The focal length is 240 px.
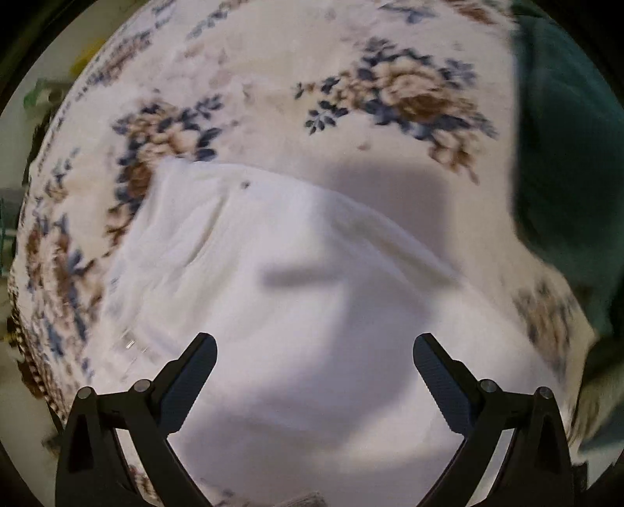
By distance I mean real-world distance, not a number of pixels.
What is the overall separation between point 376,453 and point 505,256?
253mm

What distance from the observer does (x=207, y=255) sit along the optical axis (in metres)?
0.21

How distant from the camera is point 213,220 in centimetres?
20.5

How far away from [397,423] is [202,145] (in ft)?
1.14

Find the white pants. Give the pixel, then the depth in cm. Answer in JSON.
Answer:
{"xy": [280, 281], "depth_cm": 20.4}

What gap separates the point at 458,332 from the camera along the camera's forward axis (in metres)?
0.20

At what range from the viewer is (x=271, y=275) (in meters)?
0.20

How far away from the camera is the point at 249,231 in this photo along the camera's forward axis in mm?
204

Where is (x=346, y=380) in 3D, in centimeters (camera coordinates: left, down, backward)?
(-3.2, 10.6, -20.2)

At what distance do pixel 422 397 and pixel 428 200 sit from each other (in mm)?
192

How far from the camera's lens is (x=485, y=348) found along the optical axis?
193 mm

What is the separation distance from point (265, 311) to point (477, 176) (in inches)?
9.63

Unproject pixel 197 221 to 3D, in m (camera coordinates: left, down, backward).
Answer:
(0.109, -0.042, -0.205)

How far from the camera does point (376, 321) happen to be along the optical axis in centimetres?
20.0

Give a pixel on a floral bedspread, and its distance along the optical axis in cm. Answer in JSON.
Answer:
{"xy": [273, 78], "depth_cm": 19.1}

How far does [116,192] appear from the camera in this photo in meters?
0.20
